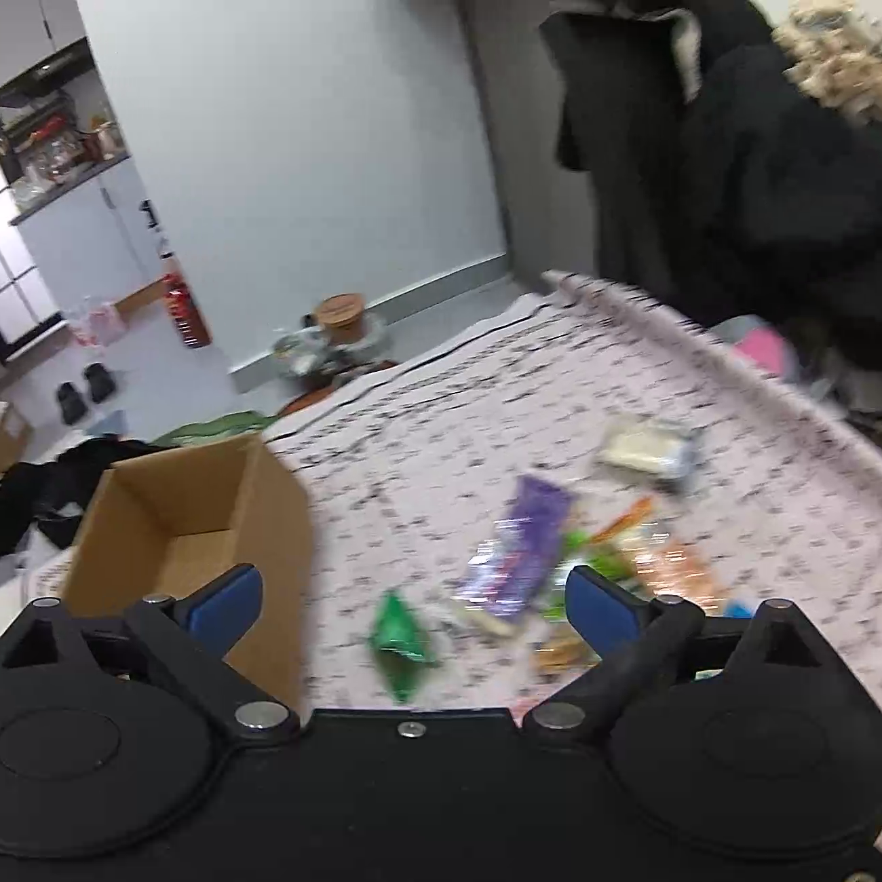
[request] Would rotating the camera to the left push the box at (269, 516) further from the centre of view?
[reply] no
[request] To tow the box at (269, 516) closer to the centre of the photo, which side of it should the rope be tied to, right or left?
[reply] right
